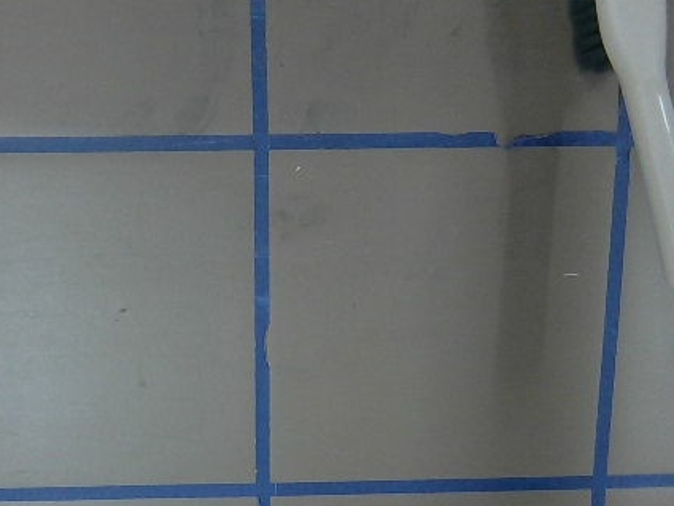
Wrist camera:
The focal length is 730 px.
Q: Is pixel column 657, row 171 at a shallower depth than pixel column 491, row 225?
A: yep
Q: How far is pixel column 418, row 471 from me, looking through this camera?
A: roughly 51.7 cm
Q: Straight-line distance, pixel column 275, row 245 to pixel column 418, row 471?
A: roughly 18.9 cm
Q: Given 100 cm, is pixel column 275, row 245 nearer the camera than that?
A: yep
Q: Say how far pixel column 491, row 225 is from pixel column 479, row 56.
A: roughly 10.9 cm
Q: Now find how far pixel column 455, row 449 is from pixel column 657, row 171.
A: roughly 22.6 cm
